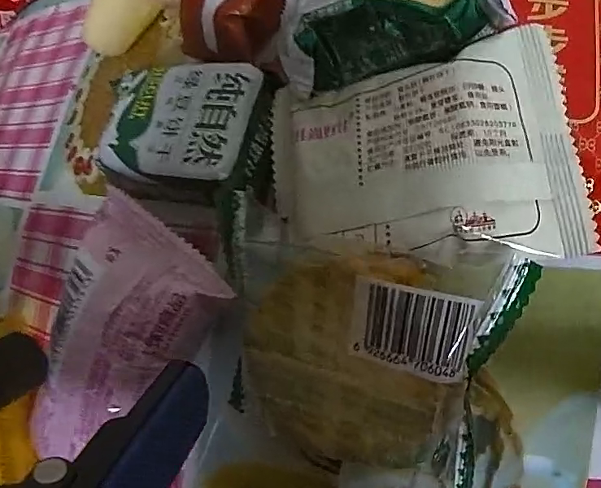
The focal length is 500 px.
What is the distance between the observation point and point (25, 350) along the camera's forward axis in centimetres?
14.1

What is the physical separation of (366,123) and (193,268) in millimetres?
61

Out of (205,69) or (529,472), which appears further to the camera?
(205,69)

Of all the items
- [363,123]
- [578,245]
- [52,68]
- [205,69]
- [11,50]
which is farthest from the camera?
[11,50]

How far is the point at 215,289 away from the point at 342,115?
5.9cm

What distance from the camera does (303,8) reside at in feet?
0.433

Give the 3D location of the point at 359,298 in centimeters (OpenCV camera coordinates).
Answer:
(1.2, 1.1, 10.4)

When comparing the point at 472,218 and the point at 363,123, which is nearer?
the point at 472,218

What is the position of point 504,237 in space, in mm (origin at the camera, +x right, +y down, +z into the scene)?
(46, -1, 108)

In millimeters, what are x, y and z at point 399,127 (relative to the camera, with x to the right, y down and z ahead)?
(25, -30, 124)

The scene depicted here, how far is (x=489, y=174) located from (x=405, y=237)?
2.5cm

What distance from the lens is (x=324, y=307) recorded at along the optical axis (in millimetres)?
109

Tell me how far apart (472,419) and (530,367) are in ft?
0.067

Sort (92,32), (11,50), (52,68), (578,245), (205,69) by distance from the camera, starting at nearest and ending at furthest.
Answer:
(578,245)
(205,69)
(92,32)
(52,68)
(11,50)

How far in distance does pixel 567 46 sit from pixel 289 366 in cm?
11.8

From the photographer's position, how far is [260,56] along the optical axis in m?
0.169

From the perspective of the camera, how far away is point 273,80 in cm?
15.5

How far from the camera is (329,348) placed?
0.357ft

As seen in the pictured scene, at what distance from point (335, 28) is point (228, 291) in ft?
0.248

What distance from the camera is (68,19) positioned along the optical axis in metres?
0.262

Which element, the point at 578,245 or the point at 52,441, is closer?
the point at 578,245

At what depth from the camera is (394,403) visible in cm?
10.2

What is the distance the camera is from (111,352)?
0.129m
